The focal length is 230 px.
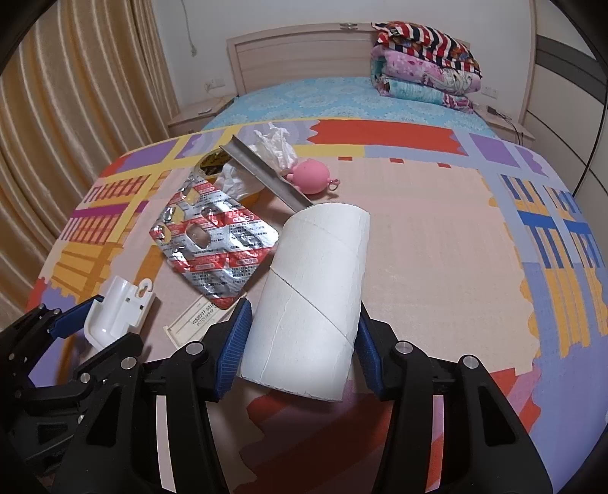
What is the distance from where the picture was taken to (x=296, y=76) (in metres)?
1.403

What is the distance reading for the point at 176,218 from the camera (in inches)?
5.59

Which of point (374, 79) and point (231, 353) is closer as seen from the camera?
point (231, 353)

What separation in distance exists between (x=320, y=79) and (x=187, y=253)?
1.751 metres

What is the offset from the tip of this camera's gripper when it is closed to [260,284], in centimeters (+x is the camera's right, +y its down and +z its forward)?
(-2.8, -1.4, 1.5)

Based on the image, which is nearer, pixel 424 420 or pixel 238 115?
pixel 424 420

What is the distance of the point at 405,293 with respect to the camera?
127 mm

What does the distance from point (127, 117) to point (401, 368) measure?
1831 mm

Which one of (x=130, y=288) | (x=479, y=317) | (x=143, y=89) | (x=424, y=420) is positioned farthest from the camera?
(x=143, y=89)

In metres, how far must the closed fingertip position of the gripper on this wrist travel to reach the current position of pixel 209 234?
0.076

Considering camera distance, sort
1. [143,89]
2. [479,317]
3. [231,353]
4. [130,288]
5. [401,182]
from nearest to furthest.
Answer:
[231,353] < [479,317] < [130,288] < [401,182] < [143,89]

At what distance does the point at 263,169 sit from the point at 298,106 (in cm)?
109.3

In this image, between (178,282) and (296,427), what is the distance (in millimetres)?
125

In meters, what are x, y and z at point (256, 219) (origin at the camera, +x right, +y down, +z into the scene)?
(-0.030, -0.018, 0.144)

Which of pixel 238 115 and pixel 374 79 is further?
pixel 374 79

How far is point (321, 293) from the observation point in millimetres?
96

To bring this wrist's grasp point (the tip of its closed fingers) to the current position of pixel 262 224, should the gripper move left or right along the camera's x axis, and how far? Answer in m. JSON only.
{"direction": "left", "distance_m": 0.027}

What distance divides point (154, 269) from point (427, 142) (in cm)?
29.9

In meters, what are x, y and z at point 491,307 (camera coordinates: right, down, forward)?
(0.120, 0.038, 0.110)

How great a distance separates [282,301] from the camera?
3.84 inches

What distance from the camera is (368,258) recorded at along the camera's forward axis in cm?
14.4

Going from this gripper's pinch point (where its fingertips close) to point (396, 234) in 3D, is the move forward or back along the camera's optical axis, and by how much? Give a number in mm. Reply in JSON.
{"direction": "forward", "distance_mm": 23}

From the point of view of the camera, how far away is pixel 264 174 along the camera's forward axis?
0.496ft

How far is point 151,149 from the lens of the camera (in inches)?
12.38

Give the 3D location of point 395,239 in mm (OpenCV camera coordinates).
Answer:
(62, -5, 150)

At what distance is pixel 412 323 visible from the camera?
116 mm

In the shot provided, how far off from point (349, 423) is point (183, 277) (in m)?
0.143
